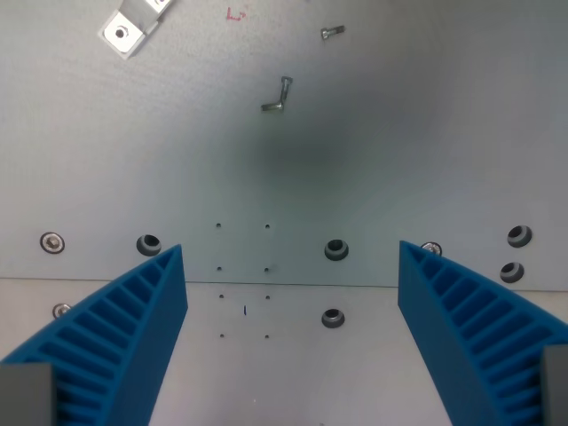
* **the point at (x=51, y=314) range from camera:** 0.41 m
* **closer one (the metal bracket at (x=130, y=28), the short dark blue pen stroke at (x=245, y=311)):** the metal bracket
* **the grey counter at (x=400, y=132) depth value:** 0.36 m
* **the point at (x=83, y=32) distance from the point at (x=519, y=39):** 0.27 m
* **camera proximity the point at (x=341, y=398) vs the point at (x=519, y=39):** the point at (x=519, y=39)
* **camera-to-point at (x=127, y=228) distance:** 0.39 m
